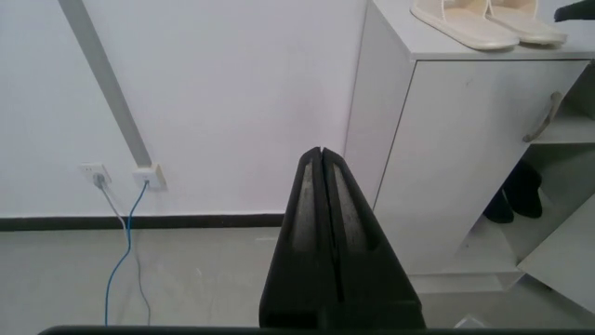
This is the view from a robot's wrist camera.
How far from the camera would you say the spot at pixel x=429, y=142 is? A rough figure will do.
55cm.
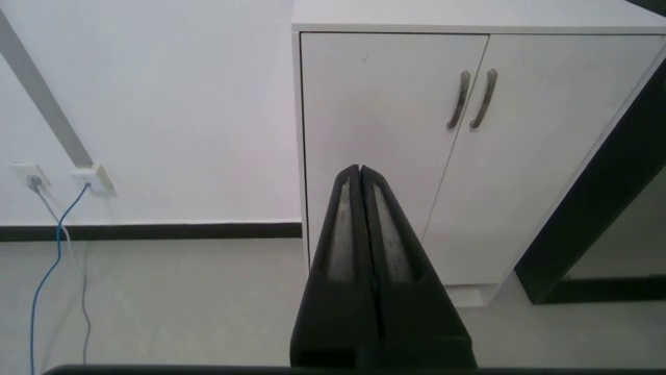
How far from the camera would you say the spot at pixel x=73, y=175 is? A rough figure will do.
99cm.
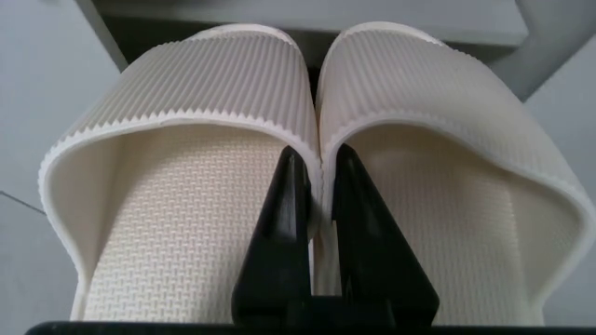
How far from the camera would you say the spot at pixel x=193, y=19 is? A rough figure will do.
25cm.
